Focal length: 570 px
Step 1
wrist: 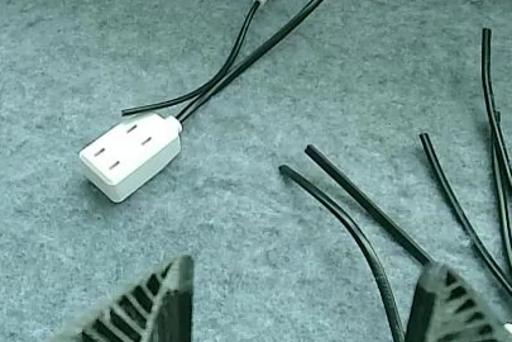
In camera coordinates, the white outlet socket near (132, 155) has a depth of 297 mm.
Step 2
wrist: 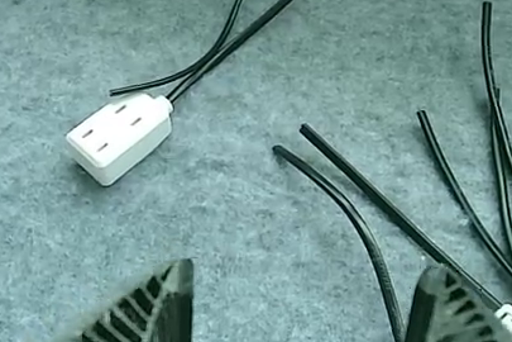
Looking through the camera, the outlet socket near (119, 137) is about 288 mm away.
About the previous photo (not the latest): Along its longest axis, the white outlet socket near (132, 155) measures 56 mm.
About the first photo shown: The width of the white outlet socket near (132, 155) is 34 mm.
